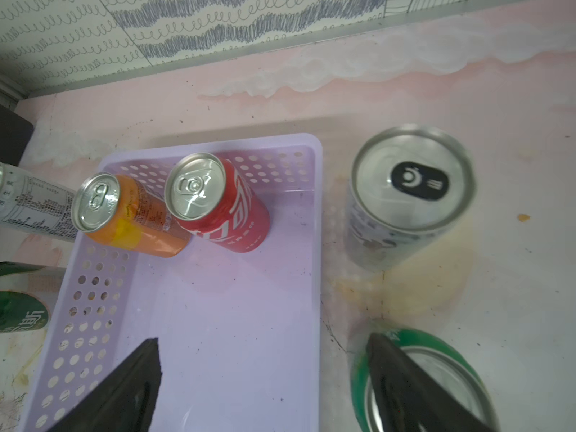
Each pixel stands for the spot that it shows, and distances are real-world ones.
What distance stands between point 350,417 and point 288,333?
0.262ft

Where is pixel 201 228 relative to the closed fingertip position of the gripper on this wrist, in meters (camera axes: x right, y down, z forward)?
(-0.058, -0.040, 0.089)

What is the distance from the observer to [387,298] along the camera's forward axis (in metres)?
0.243

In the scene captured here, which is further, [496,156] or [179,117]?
[179,117]

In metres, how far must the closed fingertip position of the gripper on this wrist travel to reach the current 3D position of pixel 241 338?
0.179

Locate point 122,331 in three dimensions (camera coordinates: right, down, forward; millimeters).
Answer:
(-206, 133, 280)

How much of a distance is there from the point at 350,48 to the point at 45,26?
0.521m

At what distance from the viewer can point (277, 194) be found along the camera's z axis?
294mm

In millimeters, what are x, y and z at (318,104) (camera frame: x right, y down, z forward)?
(38, -137, 322)

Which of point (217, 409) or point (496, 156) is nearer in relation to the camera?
point (217, 409)

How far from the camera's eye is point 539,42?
289mm

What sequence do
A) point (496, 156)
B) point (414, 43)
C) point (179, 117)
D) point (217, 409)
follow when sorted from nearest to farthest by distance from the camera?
point (217, 409)
point (496, 156)
point (414, 43)
point (179, 117)

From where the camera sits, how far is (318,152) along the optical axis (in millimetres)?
208

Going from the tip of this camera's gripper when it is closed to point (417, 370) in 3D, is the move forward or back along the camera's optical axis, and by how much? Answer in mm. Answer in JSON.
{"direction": "back", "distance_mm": 18}

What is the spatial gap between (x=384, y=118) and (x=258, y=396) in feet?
1.023

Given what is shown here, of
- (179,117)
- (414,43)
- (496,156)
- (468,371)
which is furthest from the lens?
(179,117)

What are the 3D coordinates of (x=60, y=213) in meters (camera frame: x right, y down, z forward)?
(-0.250, -0.002, 0.239)

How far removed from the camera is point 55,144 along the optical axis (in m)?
0.416

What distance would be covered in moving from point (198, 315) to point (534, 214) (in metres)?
0.341

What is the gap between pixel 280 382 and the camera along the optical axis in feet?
0.774

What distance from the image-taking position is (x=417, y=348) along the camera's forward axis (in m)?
0.133

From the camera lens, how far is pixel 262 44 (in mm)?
391

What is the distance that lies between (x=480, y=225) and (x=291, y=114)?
23.5cm

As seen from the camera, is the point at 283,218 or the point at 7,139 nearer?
the point at 283,218

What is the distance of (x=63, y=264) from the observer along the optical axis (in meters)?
0.332

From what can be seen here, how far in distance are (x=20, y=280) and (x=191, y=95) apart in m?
0.313

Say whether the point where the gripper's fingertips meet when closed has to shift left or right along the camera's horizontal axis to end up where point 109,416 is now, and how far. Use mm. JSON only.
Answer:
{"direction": "left", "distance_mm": 39}
